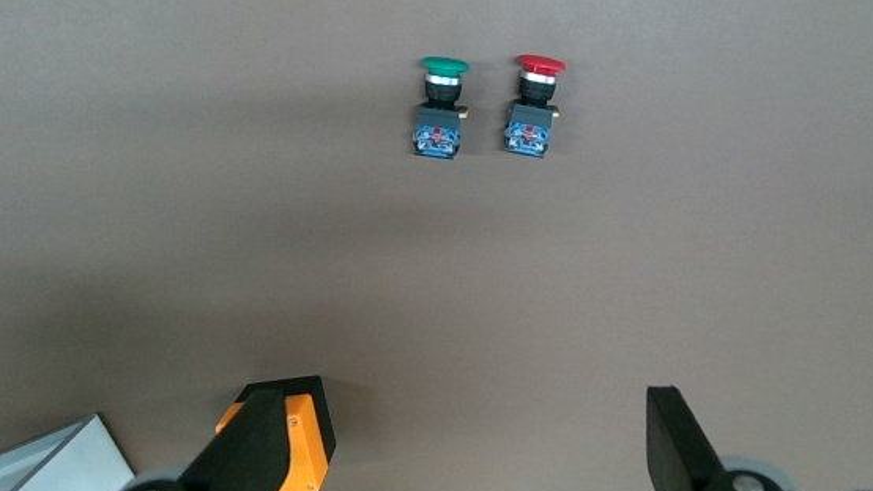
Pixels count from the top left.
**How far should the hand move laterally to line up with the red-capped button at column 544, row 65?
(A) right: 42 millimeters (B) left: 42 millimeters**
A

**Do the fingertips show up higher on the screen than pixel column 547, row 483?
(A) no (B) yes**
B

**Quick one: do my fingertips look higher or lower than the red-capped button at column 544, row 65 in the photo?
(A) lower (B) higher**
A

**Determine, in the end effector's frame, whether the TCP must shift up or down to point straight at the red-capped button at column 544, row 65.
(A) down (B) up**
B

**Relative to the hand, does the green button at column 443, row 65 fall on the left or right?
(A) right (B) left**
B

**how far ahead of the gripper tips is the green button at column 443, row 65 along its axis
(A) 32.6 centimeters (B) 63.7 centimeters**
A

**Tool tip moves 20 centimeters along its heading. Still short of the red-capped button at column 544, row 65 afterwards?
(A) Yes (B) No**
A

